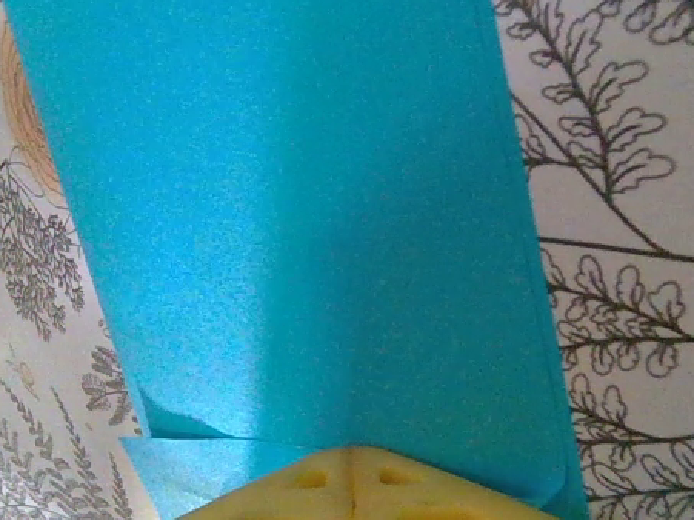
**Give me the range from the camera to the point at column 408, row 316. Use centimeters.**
The point at column 408, row 316 lies at roughly 7.8 centimetres from the camera.

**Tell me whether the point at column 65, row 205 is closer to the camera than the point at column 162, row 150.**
no

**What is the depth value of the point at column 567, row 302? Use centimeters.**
From where the picture was taken, the point at column 567, row 302 is about 6.4 centimetres away.

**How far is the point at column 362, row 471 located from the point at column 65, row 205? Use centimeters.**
The direct distance between the point at column 362, row 471 and the point at column 65, row 205 works out to 8.9 centimetres.

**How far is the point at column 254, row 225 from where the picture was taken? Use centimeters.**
From the viewpoint of this photo, the point at column 254, row 225 is 9.1 centimetres away.

